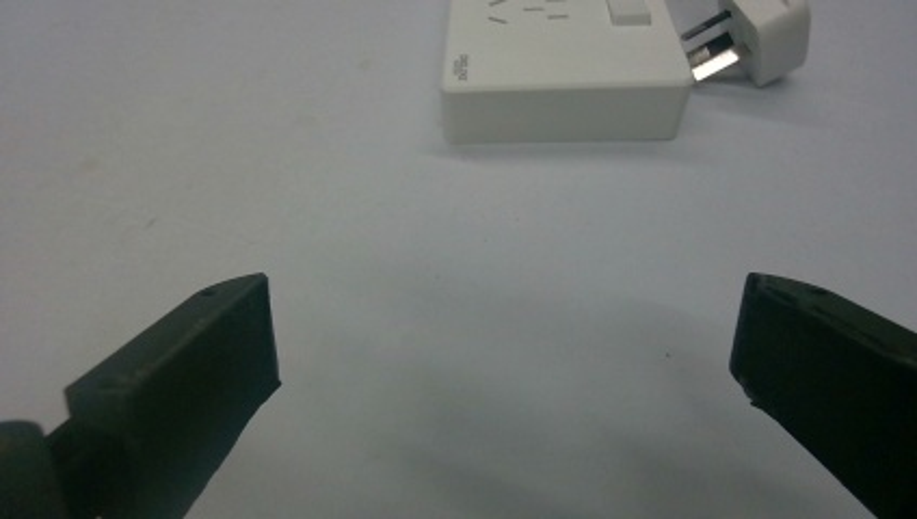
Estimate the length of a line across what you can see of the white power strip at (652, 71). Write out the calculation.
Actual size ≈ 13.1 cm
Edge pixels: (444, 71), (788, 71)
Apparent size = 788 − 444 = 344 px
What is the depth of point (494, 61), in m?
0.169
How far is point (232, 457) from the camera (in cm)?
12.1
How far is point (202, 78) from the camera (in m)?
0.220
